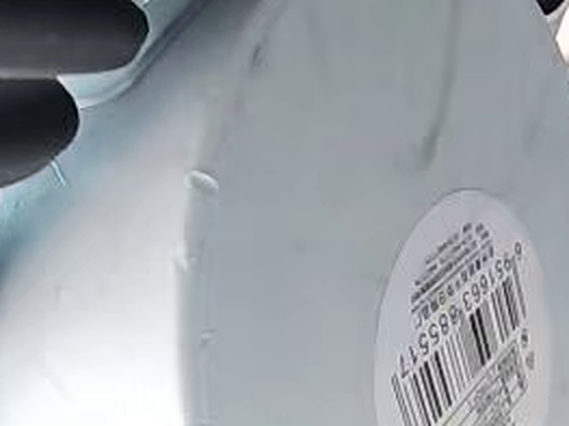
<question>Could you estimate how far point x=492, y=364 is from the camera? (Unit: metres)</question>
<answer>approx. 0.096 metres</answer>
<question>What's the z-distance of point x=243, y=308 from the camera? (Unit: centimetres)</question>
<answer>approx. 6.6 centimetres</answer>
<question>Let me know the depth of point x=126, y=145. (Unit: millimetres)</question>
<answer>approx. 71 millimetres</answer>
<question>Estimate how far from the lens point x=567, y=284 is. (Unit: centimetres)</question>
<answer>approx. 11.2 centimetres</answer>
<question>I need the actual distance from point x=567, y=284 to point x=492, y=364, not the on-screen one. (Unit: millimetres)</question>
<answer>approx. 26 millimetres</answer>
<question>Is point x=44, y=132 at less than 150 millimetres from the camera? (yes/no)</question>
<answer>yes</answer>
